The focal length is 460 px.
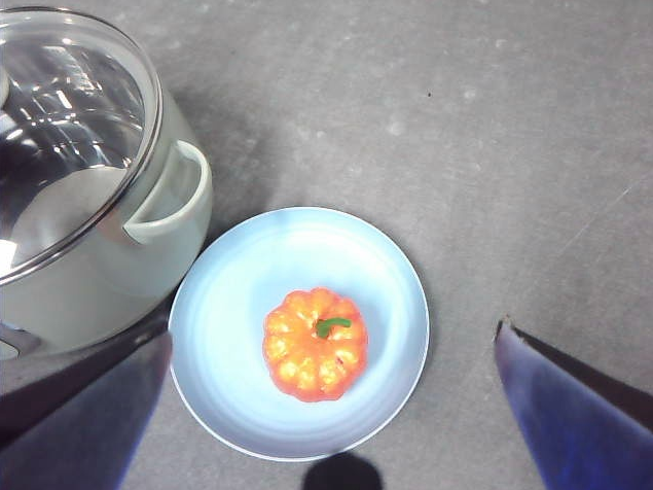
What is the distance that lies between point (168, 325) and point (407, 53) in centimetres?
37.4

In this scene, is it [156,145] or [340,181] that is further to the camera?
[340,181]

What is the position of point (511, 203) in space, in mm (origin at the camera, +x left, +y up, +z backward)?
(-167, 38, -416)

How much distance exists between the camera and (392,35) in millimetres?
520

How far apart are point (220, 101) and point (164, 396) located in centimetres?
45.2

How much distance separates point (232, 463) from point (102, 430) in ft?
0.996

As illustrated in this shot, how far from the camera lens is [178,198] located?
0.327 m

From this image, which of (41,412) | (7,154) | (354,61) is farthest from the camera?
(354,61)

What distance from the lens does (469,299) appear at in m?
0.381

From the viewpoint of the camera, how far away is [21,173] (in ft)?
1.369

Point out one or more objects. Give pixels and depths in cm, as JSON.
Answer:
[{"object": "pumpkin", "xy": [315, 343], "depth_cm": 31.5}]

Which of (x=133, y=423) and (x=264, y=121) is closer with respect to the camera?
(x=133, y=423)

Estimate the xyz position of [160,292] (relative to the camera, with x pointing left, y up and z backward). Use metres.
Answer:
(0.127, -0.037, -0.360)

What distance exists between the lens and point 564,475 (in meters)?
0.075

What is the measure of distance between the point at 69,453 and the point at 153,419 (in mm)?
22

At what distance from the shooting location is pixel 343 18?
21.19 inches

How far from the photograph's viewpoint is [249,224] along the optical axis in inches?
15.66

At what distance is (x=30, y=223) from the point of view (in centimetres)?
42.4
